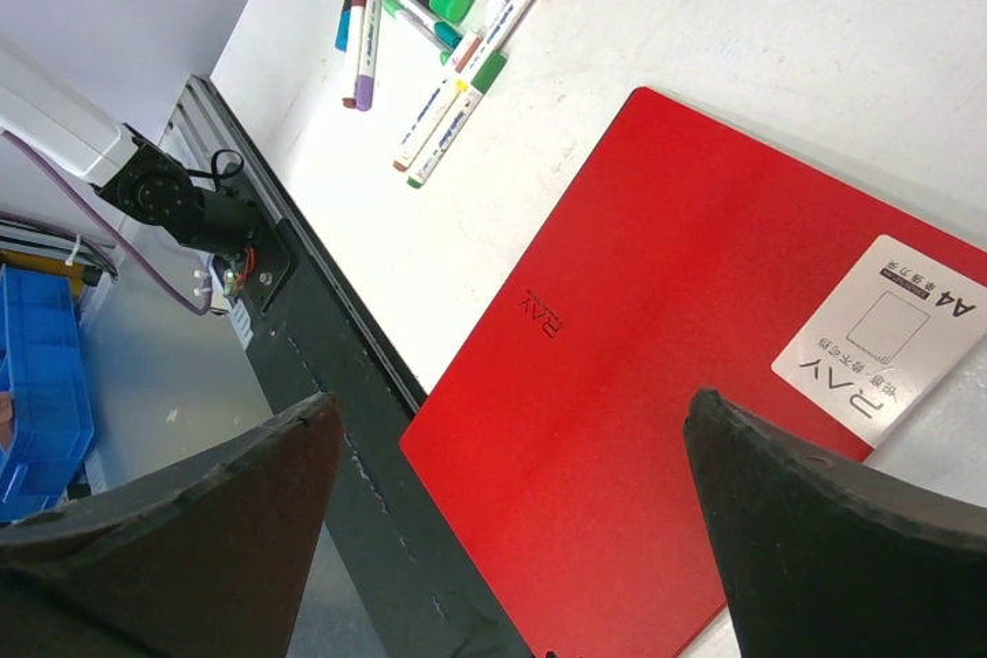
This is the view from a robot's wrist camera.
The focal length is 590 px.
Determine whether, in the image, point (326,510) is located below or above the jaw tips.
Below

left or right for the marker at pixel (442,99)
Left

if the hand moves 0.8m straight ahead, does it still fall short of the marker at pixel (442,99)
Nope

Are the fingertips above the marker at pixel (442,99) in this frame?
Nope

